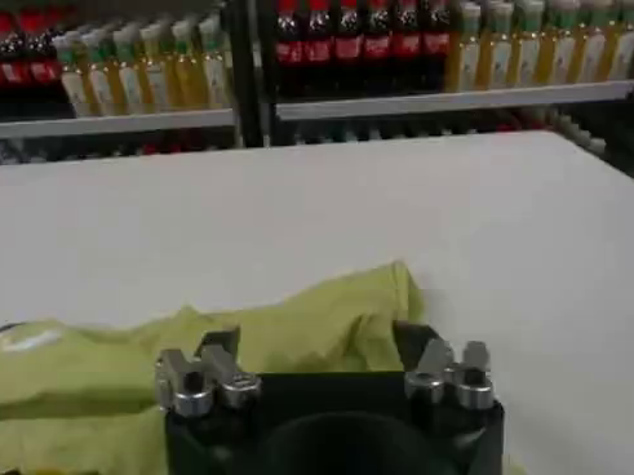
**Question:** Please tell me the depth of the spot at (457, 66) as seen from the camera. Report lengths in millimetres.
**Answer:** 1066 millimetres

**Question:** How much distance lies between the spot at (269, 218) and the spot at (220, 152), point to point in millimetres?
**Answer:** 224 millimetres

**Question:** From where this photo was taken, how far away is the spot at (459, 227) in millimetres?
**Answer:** 422 millimetres

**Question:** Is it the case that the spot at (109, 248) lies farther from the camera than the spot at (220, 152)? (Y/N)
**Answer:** N

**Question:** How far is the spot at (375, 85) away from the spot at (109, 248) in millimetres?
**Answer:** 864 millimetres

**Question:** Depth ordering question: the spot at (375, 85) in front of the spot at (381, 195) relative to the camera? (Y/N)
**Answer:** N

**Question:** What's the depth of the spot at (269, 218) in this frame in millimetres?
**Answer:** 453 millimetres

